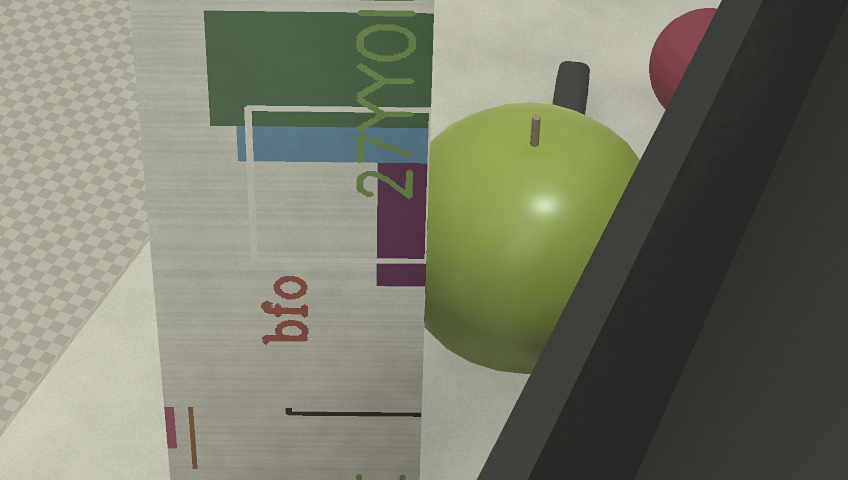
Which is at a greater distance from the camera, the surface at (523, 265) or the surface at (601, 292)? The farther one is the surface at (523, 265).
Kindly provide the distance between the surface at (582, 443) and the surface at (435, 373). ~13.5 centimetres
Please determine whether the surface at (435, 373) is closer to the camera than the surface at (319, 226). no
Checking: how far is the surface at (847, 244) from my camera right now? Around 74.3 centimetres.
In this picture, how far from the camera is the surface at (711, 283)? It's about 70.7 centimetres away.
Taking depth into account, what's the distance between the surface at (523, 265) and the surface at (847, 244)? That's roughly 14.0 centimetres.
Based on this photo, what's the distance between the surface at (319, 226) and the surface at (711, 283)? That's roughly 19.1 centimetres.
